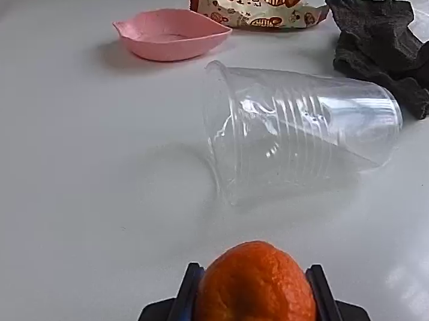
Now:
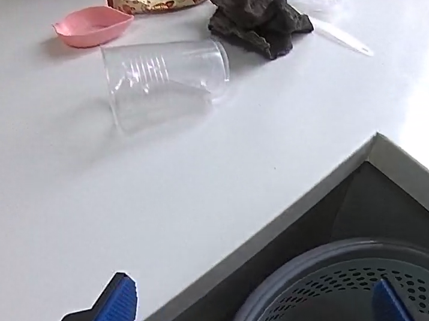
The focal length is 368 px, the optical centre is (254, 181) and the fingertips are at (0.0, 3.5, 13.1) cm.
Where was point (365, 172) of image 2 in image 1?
out of view
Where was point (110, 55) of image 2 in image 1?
[238, 79]
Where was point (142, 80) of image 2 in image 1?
[279, 127]
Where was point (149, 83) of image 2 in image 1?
[283, 133]
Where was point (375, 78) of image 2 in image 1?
out of view
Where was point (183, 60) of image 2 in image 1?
[346, 106]
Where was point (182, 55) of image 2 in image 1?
[342, 98]
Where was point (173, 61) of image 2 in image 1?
[334, 104]
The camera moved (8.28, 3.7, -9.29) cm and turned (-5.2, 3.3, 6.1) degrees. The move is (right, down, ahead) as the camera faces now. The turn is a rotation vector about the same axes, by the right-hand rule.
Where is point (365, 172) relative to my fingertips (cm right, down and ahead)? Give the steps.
Match in image 1: out of view, so can't triangulate
Estimated depth ~ 34.8 cm
Right of the camera ~ 10.8 cm
Down from the camera ~ -0.9 cm
From the fingertips = (right, down, depth) - fingertips = (10.8, -0.9, 34.8) - (0.0, 3.5, 13.1) = (10.8, -4.4, 21.7) cm
Between the fingers? no
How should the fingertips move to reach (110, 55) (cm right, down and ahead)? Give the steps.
Match in image 1: (238, 79)
Lens distortion: too large to triangulate
Estimated depth ~ 23.7 cm
Right of the camera ~ -10.3 cm
Down from the camera ~ -9.0 cm
From the fingertips = (right, down, depth) - fingertips = (-10.3, -9.0, 23.7) - (0.0, 3.5, 13.1) = (-10.3, -12.5, 10.6) cm
Between the fingers? no
